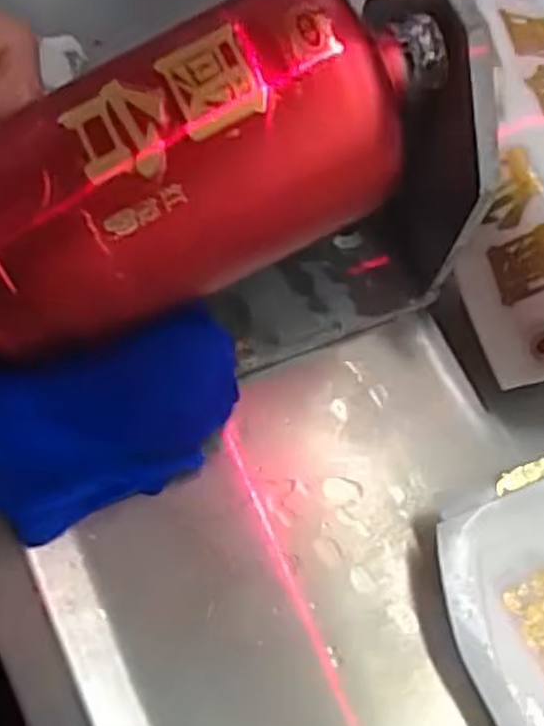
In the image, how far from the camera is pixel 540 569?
0.317 metres

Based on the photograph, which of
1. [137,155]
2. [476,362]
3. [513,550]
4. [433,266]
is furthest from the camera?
[476,362]

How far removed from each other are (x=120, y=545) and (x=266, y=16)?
20.6 cm

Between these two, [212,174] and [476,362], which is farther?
[476,362]

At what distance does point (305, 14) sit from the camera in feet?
0.852

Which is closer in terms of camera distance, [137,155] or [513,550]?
[137,155]

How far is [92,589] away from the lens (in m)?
0.326

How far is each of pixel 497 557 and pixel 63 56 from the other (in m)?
0.266

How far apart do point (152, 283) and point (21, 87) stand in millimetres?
83

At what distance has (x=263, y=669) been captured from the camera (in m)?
0.317

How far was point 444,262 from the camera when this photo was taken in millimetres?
353

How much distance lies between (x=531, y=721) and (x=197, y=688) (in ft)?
0.442

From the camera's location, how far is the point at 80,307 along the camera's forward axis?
0.973ft

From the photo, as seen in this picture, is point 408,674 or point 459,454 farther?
point 459,454

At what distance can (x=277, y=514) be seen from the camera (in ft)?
1.124

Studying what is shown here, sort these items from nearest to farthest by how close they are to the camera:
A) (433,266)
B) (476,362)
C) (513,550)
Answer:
(513,550) → (433,266) → (476,362)

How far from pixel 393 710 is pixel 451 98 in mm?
239

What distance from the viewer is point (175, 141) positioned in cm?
26.2

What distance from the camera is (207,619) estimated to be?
12.77 inches

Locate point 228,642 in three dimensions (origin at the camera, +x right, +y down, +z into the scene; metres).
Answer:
(-0.018, 0.116, 0.321)

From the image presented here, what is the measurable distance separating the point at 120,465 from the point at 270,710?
0.386ft

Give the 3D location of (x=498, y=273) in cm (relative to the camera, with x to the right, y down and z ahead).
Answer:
(9.6, -3.7, 34.2)

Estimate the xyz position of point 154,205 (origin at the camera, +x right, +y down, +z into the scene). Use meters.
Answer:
(-0.037, -0.049, 0.266)
